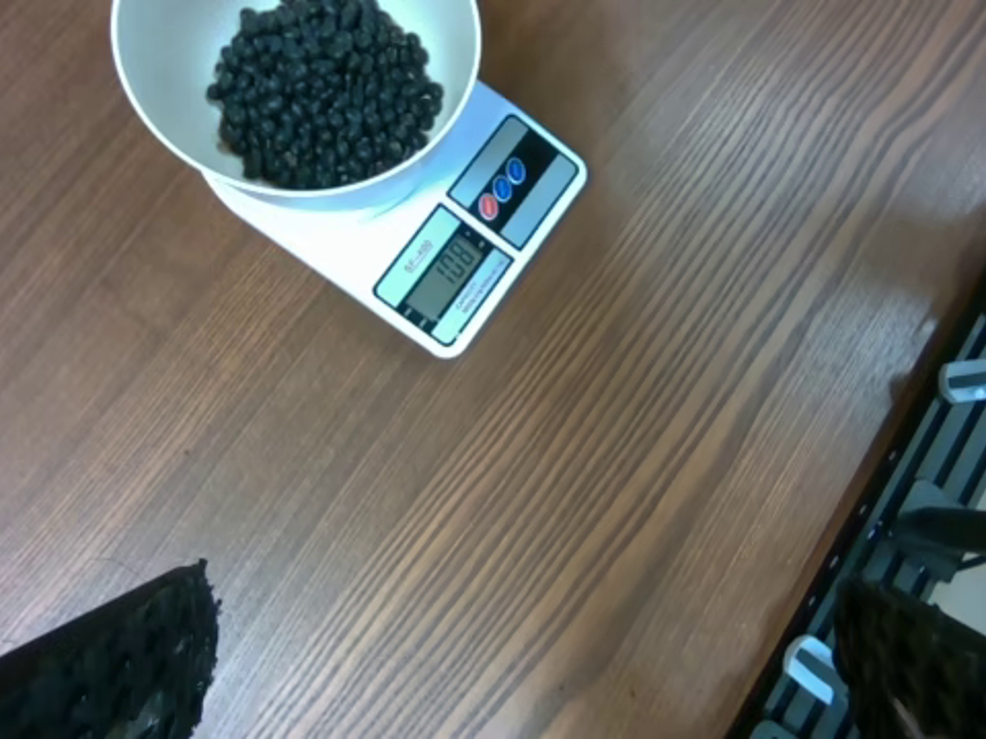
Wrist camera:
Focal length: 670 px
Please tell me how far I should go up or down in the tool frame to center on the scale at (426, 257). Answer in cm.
3.7 centimetres down.

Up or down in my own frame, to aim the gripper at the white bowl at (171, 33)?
Up.

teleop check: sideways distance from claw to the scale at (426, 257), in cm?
6.5 centimetres to the left.

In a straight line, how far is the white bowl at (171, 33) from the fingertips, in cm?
36.0 centimetres.

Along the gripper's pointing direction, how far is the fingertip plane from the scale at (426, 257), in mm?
302 millimetres.

